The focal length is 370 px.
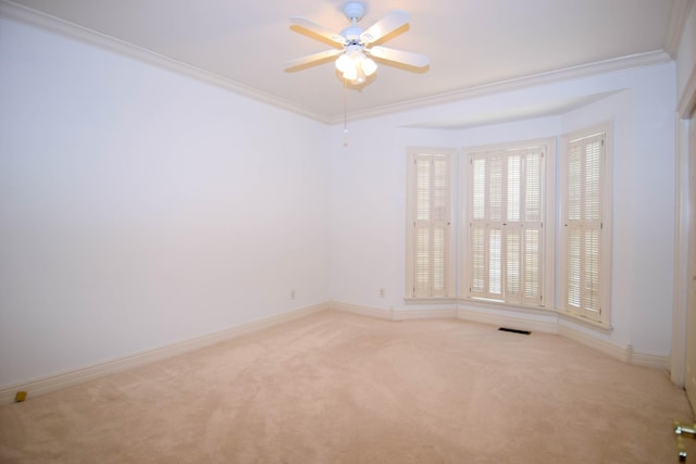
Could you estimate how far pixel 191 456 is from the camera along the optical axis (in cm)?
203

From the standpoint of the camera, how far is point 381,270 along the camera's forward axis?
4.96 meters

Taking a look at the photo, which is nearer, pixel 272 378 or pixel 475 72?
pixel 272 378

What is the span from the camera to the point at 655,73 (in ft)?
10.6

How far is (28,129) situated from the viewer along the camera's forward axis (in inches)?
104

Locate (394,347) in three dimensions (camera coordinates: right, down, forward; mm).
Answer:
(475, 1186, 3779)

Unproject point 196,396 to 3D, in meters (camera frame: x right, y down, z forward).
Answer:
(-1.12, 1.21, 2.71)

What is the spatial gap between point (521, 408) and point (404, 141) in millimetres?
3336

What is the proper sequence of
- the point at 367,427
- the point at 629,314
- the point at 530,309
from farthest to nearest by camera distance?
1. the point at 530,309
2. the point at 629,314
3. the point at 367,427

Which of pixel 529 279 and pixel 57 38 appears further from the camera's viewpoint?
pixel 529 279

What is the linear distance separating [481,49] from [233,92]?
8.39ft

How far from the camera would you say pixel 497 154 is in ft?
15.0

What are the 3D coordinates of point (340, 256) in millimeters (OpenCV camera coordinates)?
(-102, 361, 5297)

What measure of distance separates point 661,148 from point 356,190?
326 cm

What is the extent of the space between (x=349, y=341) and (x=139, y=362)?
1.98m

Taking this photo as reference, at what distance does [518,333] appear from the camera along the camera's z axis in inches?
167

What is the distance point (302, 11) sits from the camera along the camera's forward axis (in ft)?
8.61

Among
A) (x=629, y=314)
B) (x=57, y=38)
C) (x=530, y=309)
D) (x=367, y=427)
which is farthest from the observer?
(x=530, y=309)

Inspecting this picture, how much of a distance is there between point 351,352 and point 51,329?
2.47 m

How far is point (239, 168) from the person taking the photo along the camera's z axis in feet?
13.6

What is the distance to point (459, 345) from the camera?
384cm

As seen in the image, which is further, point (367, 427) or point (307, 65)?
point (307, 65)

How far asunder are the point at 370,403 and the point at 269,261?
236 centimetres
